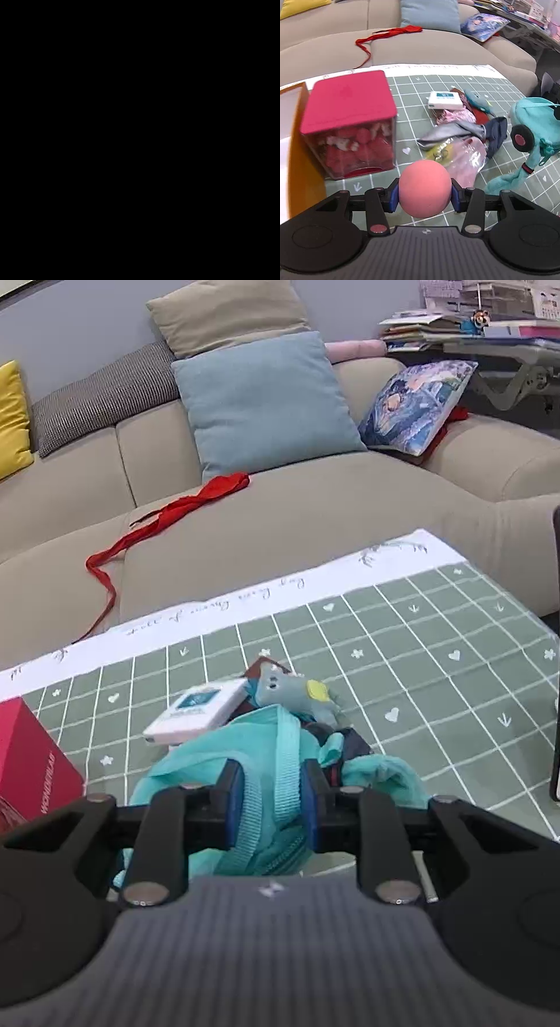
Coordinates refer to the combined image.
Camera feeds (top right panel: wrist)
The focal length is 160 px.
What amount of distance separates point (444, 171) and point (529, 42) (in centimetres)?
194.8

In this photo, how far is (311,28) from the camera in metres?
0.72

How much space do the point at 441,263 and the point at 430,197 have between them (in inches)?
2.80

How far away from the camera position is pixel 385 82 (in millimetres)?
220

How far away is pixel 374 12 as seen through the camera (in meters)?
0.84

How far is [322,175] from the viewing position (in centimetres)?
22.5

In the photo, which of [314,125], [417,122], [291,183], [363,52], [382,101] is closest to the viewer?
[291,183]

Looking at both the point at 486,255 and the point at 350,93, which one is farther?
the point at 350,93

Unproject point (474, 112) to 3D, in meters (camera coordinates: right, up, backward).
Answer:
(0.127, 0.064, -0.354)

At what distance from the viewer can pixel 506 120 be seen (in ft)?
1.11

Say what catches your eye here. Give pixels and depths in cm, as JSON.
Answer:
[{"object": "white flat case", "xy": [444, 100], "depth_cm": 33.0}, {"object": "green checked mat", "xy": [468, 84], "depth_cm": 48.8}, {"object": "pink foam ball", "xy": [425, 188], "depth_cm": 11.3}]

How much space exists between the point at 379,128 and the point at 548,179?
1.254ft

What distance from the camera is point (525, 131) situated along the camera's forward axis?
0.15 metres

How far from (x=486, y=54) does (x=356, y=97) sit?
86.1 cm

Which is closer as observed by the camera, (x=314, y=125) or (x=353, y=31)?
(x=314, y=125)

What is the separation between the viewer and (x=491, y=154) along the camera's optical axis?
0.948 feet

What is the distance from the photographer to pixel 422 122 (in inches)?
13.61

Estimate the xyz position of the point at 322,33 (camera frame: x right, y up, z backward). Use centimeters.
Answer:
(-69.0, 74.3, -77.9)
